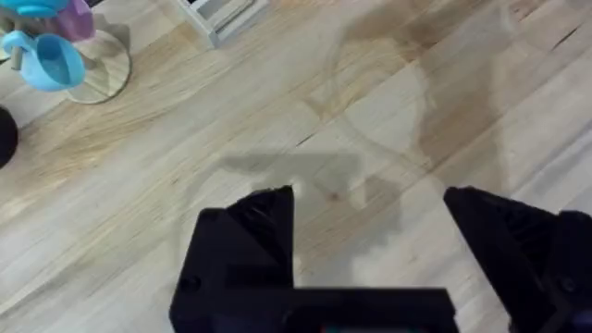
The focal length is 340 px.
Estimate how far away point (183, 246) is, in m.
0.43
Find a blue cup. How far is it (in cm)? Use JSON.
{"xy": [52, 67], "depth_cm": 34.3}
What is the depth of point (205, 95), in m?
0.45
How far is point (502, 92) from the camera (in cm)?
46.9
